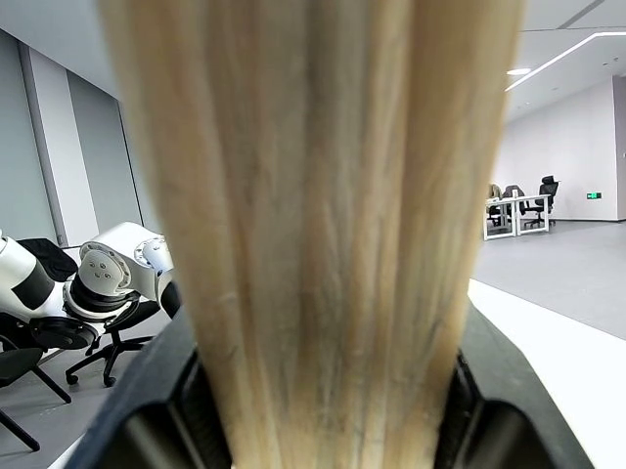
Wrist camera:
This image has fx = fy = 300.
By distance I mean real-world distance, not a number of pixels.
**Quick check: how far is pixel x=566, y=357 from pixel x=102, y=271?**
549 millimetres

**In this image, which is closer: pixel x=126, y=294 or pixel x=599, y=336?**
pixel x=126, y=294

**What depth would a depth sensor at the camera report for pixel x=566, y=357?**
370 millimetres

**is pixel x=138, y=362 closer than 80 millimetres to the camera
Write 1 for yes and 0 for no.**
1

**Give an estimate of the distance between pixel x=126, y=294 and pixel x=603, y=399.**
507 millimetres

